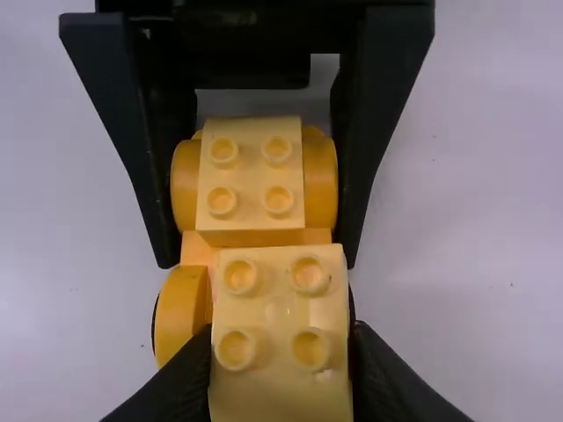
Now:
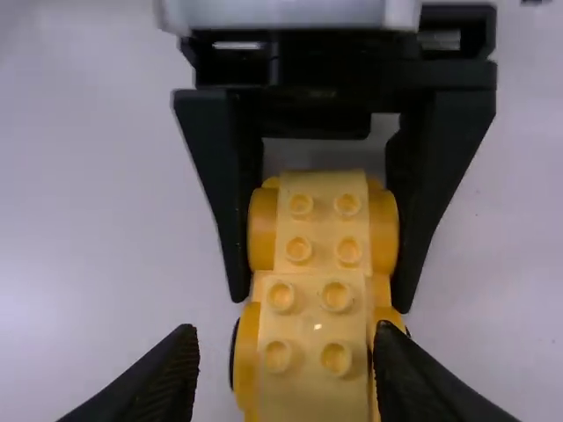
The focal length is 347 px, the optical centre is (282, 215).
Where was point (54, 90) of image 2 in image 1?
out of view
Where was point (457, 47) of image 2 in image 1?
out of view
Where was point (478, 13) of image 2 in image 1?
moved
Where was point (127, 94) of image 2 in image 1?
[49, 48]
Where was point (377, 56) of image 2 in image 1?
out of view
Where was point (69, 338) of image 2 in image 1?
out of view
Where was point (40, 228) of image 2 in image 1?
out of view
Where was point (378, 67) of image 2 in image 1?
out of view
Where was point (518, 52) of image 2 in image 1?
out of view
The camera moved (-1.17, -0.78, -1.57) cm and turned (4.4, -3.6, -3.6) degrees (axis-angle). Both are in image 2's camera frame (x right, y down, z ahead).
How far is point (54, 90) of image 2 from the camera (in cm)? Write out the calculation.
Match in image 1: out of view, so can't triangulate
Depth ≈ 22.5 cm
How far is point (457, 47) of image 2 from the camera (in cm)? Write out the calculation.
Match in image 1: out of view, so can't triangulate
Depth ≈ 11.2 cm
